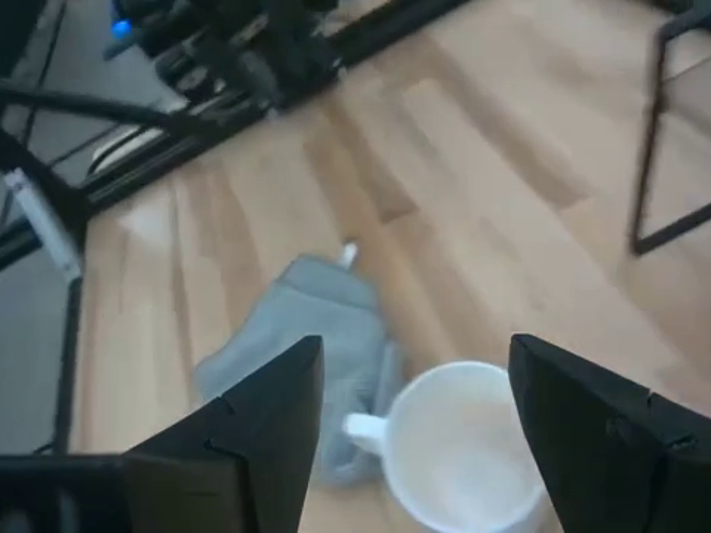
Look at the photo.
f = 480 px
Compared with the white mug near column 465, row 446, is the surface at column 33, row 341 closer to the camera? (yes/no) no
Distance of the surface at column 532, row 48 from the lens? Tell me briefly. Somewhere near 0.543 metres.
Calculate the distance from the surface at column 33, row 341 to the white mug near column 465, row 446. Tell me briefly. Best guess: 0.548 metres.
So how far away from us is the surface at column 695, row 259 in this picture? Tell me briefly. Roughly 0.337 metres.
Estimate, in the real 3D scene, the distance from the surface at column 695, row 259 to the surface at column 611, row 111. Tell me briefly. 0.178 metres or so.
